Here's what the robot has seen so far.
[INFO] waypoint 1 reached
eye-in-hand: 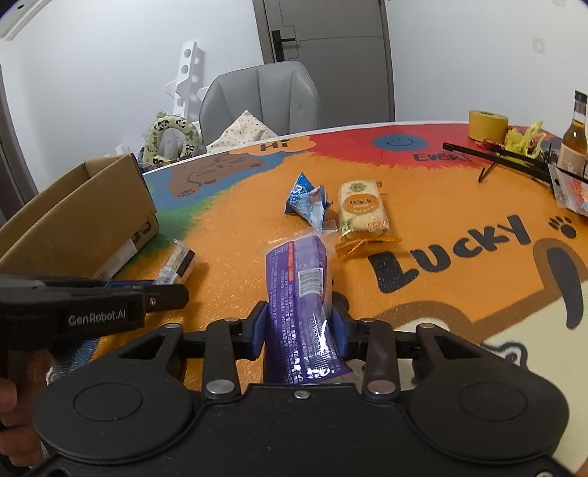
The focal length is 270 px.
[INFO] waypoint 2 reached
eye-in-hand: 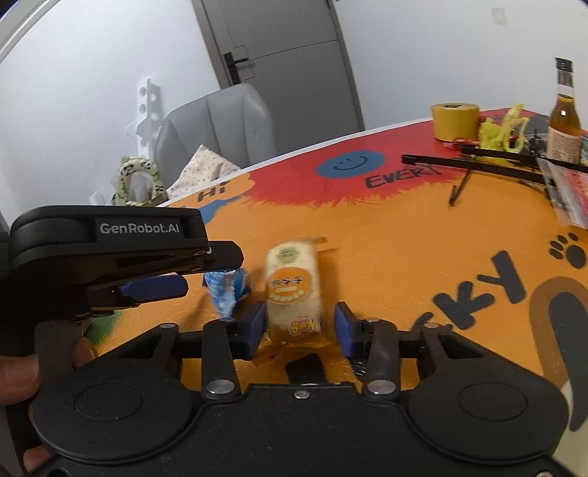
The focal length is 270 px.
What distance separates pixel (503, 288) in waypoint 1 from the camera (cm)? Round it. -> 16 centimeters
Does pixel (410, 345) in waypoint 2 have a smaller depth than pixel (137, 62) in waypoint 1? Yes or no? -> yes
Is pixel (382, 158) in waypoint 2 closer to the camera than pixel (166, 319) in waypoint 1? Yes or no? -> no
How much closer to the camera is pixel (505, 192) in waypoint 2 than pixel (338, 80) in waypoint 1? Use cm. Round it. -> 146 centimeters
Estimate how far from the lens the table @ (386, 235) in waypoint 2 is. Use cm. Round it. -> 23 centimeters
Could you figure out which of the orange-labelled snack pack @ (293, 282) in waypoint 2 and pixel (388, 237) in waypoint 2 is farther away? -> pixel (388, 237) in waypoint 2
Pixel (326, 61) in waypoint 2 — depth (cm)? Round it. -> 158 centimeters
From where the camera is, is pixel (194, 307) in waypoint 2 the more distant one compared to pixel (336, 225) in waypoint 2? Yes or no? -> no
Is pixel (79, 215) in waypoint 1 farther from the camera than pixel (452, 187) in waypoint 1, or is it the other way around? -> pixel (452, 187) in waypoint 1
